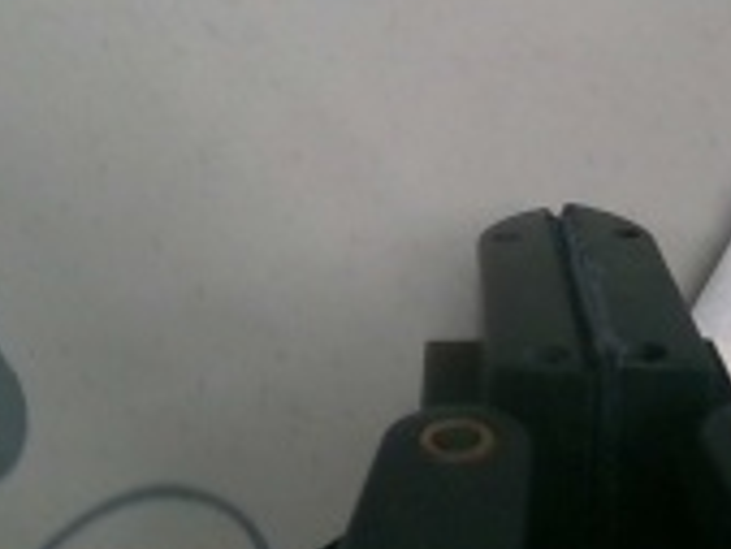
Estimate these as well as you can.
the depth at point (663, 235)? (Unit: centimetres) 11 centimetres
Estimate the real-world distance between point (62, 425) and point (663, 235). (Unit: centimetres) 8 centimetres
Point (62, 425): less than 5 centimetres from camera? No
